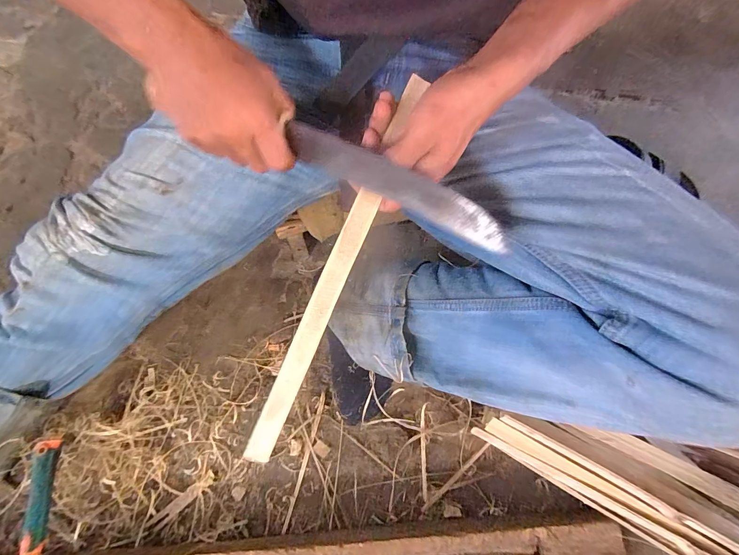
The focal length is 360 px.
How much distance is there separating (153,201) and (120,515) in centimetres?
41.1

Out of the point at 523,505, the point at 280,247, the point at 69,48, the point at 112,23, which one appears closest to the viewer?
the point at 112,23

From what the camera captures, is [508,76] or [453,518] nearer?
[508,76]

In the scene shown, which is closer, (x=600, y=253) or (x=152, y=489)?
(x=600, y=253)

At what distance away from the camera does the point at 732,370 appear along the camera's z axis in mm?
212

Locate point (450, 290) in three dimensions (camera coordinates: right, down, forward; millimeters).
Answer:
(81, 13, 355)

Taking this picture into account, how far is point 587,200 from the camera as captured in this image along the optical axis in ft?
0.909

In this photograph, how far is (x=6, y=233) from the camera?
0.598 metres

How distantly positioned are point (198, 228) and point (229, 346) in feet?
0.708

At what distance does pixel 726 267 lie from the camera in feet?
0.747

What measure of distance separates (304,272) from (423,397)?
0.861 feet

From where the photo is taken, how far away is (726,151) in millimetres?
617

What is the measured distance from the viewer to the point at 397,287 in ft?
1.292

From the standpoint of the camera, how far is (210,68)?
0.252 m

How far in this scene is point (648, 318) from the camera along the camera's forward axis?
0.783ft

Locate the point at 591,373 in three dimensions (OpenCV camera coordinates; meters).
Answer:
(0.171, 0.074, 0.273)

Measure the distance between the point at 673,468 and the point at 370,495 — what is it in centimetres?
36.7

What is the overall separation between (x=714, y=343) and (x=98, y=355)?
0.611m

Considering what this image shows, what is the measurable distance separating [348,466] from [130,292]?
13.88 inches

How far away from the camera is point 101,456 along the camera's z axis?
47.9 cm

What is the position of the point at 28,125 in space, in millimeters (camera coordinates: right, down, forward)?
(-649, -288, 676)

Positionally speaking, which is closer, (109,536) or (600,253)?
(600,253)

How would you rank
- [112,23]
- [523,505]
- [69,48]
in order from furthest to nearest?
[69,48] → [523,505] → [112,23]
